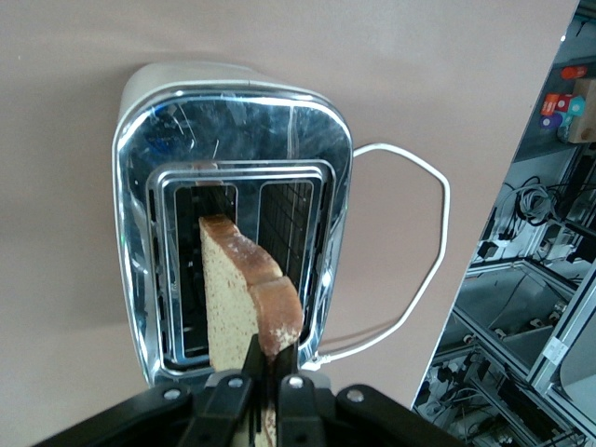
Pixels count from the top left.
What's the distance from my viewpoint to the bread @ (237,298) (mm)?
About 169 mm from the camera.
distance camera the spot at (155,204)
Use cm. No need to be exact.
Maybe 21 cm.
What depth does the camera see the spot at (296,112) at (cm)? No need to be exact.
About 22 cm.
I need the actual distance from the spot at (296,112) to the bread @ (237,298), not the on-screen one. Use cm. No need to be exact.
I get 12 cm.
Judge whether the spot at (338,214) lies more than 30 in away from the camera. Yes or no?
No
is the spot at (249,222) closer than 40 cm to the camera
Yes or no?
Yes
